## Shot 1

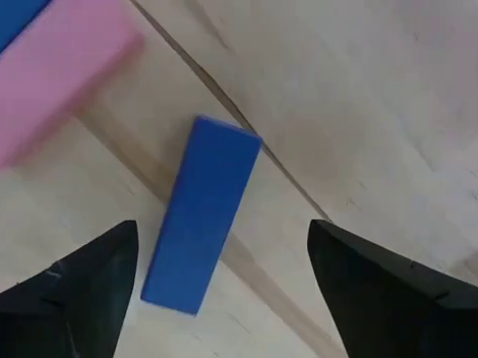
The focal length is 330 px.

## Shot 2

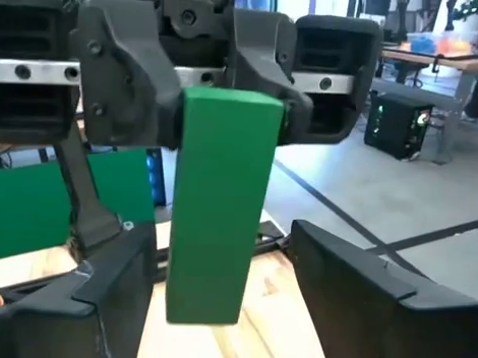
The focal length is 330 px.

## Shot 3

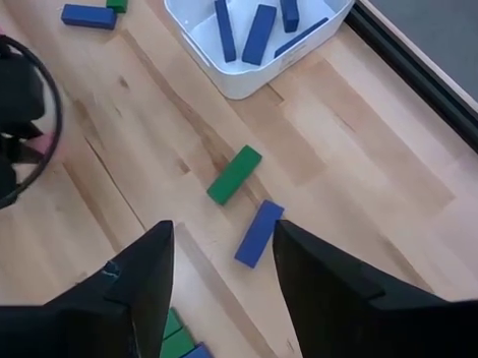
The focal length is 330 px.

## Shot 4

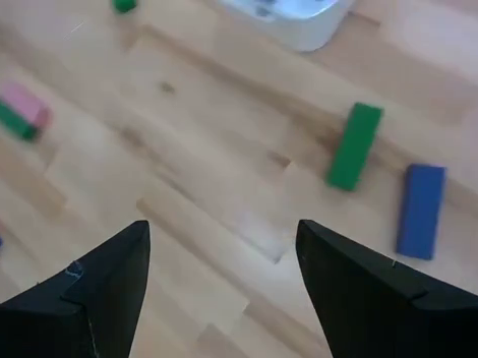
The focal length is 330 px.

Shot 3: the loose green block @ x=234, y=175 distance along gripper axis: 26.6 cm
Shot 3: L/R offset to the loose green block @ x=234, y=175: Right: 2.9 cm
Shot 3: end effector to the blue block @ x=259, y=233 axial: 22.7 cm
